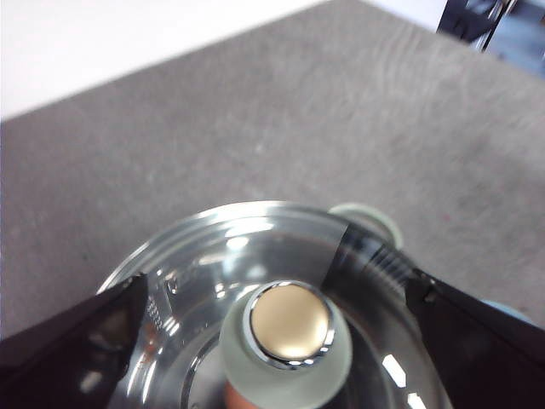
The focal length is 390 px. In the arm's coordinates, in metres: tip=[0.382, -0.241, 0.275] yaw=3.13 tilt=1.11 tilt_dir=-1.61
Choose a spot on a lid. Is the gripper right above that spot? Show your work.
Lid: at (218, 256)
Going straight down, the gripper lands at: (272, 360)
Gap right in the image ≈ -0.040 m
Gap up in the image ≈ 0.103 m
Image right, in the arm's axes = (cos(yaw), sin(yaw)) = (cos(3.13), sin(3.13)) = (-1.000, 0.012)
Image up, in the arm's axes = (-sin(yaw), cos(yaw)) = (-0.012, -1.000)
Move = gap right × image right + gap up × image up = -0.040 × (-1.000, 0.012) + 0.103 × (-0.012, -1.000) = (0.039, -0.103) m
Goal = tip + move = (0.382, -0.241) + (0.039, -0.103) = (0.421, -0.344) m
Distance to move = √(0.039² + (-0.103)²) = 0.110 m
Lined up (within 0.02 m)? 0.110 ≥ 0.02, so no
